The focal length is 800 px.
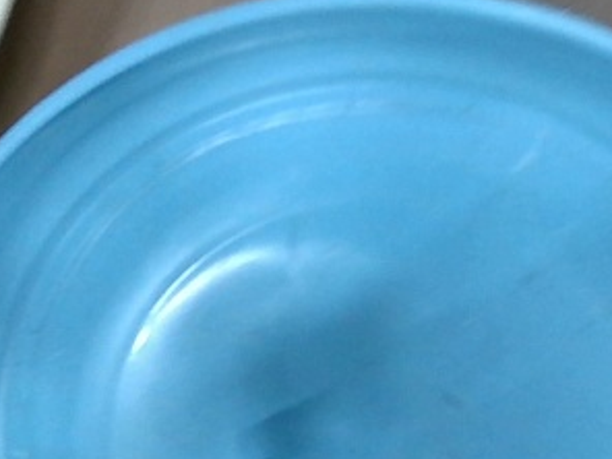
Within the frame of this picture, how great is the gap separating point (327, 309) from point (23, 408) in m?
0.071

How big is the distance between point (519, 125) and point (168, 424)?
9.9 cm

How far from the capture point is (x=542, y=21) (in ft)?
0.418

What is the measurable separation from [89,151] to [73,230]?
0.019m

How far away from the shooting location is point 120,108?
148mm

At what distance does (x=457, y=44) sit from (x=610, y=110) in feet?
0.101

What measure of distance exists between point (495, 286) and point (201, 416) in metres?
0.070

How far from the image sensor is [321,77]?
151mm

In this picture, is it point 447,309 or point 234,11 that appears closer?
point 234,11

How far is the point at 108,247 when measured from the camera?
0.549 feet

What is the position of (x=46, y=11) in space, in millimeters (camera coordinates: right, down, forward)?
(-53, -45, 166)

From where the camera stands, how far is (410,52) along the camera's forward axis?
5.74 inches

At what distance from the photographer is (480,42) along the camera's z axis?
13.9 centimetres

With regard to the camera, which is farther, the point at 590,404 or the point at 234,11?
the point at 590,404

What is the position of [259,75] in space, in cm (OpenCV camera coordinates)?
(-0.9, -2.9, 15.0)

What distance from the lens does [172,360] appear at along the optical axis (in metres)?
0.174

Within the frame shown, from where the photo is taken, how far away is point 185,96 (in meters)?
0.151

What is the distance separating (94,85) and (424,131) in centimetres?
6.2

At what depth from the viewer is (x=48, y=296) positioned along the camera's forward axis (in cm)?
17.0

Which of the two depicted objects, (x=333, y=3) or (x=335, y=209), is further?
(x=335, y=209)

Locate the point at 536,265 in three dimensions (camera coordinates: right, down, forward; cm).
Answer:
(4.6, 0.7, 15.9)
